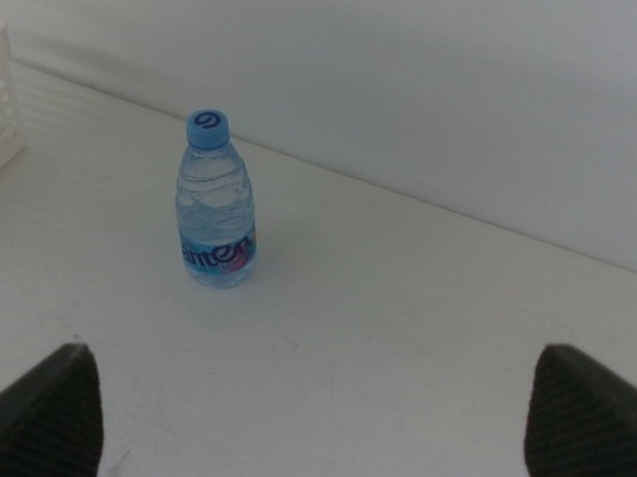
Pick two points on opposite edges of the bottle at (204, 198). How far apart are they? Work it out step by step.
Physical size ≈ 6.1 cm
Edges: (175, 200), (251, 197)
Size in pixels = √((251 - 175)² + (200 - 197)²) = 76 px
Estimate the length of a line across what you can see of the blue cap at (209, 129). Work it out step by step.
Physical size ≈ 3.1 cm
Edges: (187, 129), (227, 129)
Size in pixels = 227 - 187 = 40 px
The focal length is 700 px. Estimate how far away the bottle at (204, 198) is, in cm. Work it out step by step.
Distance = focal length × physical size / size in pixels = 700 × 6.1 / 76 = 56.2 cm
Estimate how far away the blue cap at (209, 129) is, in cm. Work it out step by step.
Distance = focal length × physical size / size in pixels = 700 × 3.1 / 40 = 54.2 cm
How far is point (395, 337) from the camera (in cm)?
59.1
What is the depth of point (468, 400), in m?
0.55
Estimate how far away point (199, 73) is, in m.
0.74
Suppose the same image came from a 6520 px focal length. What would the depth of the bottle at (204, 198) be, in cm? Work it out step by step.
Distance = focal length × physical size / size in pixels = 6520 × 6.1 / 76 = 523.3 cm
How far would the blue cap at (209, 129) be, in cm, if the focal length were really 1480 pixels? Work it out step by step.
Distance = focal length × physical size / size in pixels = 1480 × 3.1 / 40 = 114.7 cm
